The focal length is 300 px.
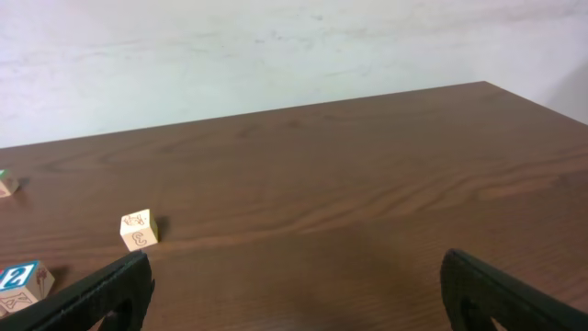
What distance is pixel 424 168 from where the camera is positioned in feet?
1.35

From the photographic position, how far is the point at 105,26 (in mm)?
518

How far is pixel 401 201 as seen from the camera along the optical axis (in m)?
0.36

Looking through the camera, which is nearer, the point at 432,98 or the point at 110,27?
the point at 110,27

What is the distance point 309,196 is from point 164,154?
0.27 meters

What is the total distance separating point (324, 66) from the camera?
607 mm

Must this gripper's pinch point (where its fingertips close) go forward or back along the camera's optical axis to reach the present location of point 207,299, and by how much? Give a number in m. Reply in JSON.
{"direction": "forward", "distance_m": 0.178}

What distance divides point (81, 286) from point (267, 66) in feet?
1.86

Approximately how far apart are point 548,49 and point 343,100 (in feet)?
1.53

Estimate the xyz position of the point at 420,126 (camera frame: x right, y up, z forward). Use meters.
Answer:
(0.224, 0.065, 0.516)

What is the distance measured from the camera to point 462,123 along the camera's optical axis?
0.51 metres

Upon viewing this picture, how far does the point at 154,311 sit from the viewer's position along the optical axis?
267 millimetres

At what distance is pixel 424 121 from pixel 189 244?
0.43 meters

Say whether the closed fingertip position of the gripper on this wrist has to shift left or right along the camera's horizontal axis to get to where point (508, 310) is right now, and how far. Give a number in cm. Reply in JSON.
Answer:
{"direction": "right", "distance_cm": 4.9}

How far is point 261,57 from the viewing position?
581 millimetres

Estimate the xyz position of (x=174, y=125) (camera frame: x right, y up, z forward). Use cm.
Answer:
(-23.4, 7.7, 59.4)

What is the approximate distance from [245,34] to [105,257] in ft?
1.42

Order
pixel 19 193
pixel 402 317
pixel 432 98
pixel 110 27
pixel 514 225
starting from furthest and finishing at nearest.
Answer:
1. pixel 432 98
2. pixel 110 27
3. pixel 19 193
4. pixel 514 225
5. pixel 402 317

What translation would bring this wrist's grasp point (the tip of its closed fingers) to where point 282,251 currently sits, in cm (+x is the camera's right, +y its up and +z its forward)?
(-0.9, -5.7, 21.8)

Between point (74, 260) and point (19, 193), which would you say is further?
point (19, 193)

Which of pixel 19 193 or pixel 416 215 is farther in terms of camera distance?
pixel 19 193

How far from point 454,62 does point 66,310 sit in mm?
741

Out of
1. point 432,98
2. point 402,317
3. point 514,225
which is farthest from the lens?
point 432,98

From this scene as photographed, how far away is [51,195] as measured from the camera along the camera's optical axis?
0.43 meters

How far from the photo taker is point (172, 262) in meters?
0.31

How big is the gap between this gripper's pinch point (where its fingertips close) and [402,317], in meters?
0.20

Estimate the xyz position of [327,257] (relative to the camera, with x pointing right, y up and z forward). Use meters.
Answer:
(0.037, -0.095, 0.301)
